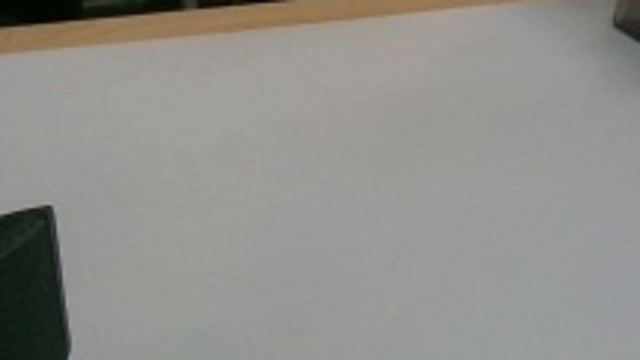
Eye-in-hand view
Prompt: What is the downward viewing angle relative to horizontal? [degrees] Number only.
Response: 35

